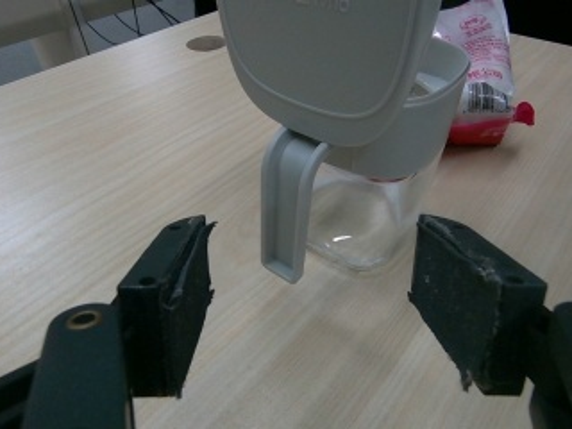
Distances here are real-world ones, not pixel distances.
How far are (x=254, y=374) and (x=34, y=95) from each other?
0.35 meters

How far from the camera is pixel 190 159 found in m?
0.29

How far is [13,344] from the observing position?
0.601 ft

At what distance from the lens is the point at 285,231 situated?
16.5 cm

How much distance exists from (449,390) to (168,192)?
0.20 metres

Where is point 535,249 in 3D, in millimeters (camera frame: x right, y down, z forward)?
(148, 21, 231)

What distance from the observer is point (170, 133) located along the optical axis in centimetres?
31.9

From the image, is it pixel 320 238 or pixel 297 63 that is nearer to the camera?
pixel 297 63

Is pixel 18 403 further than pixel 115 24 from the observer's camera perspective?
No

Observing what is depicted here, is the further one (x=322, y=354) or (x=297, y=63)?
(x=322, y=354)

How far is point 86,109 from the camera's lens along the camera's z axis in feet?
1.13

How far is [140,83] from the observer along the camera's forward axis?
38.6 centimetres

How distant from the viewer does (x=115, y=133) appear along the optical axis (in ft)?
1.04

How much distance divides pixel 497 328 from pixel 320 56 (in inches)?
3.63

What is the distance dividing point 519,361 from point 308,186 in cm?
9.1

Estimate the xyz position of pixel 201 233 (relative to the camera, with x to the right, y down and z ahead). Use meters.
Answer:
(-0.022, 0.005, 0.098)

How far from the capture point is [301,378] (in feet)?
0.57
